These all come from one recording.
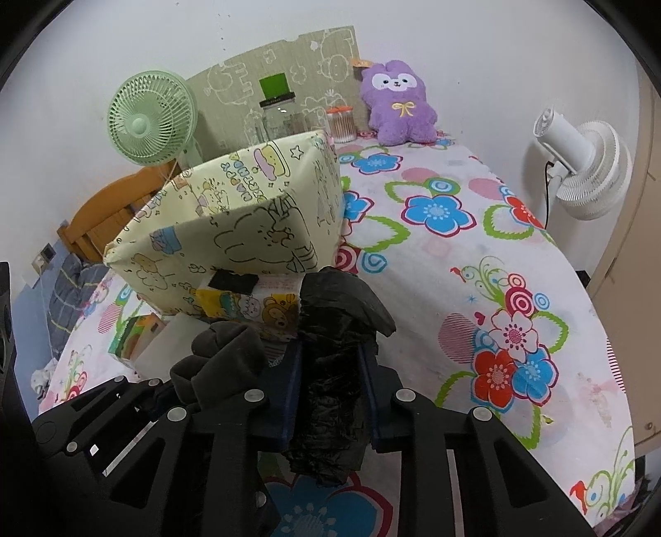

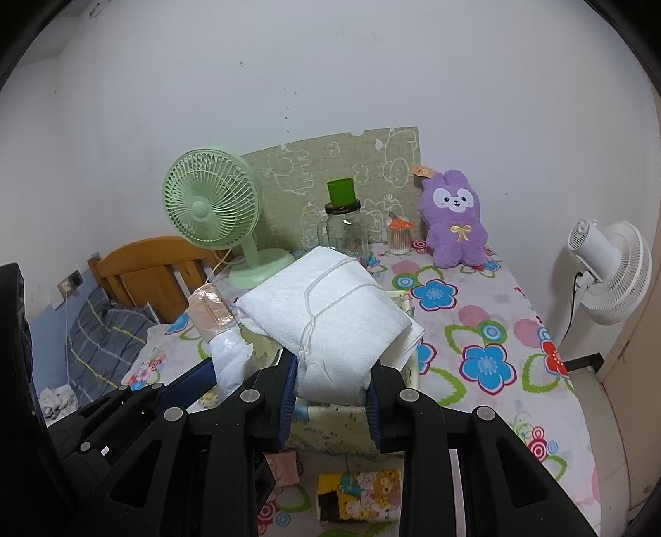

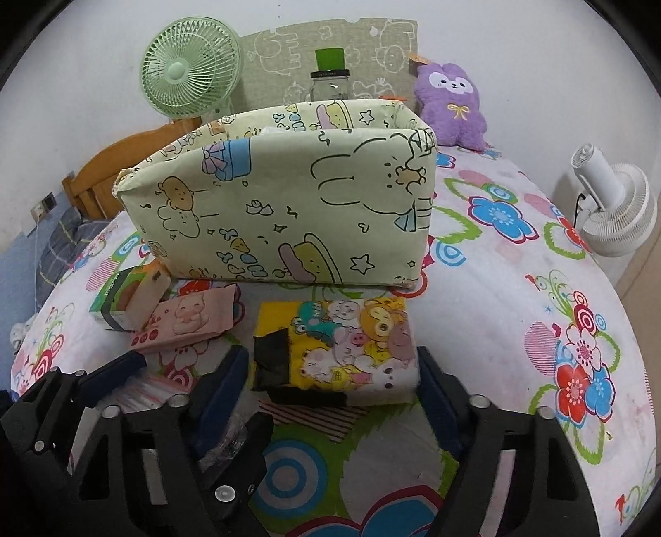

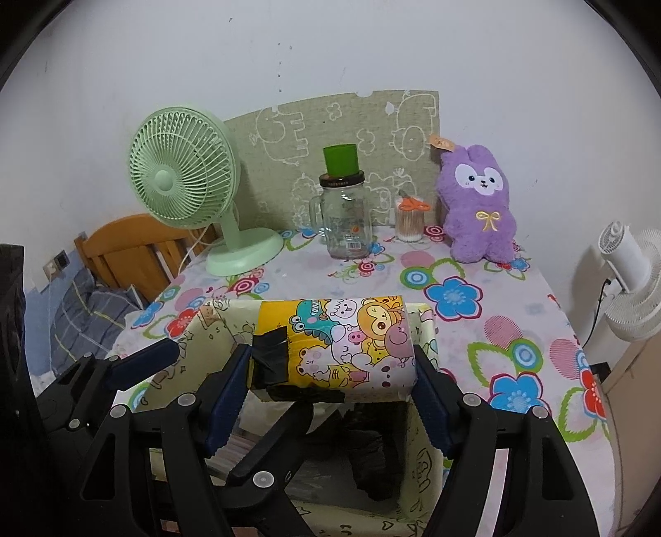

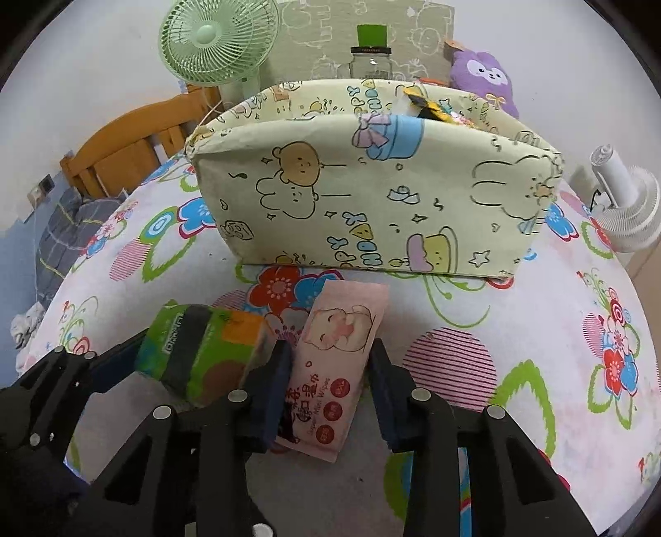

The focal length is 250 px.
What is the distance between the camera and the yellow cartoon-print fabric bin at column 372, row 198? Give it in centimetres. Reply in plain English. About 11.6 cm from the camera.
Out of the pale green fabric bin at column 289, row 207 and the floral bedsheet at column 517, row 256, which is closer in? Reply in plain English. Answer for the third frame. The pale green fabric bin sits closer.
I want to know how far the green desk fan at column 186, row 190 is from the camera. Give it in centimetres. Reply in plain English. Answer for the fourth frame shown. 32.0 cm.
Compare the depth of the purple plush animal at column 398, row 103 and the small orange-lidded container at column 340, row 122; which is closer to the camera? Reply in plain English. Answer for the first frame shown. I'd say the purple plush animal.
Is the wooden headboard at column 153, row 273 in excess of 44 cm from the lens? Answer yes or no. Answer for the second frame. Yes.
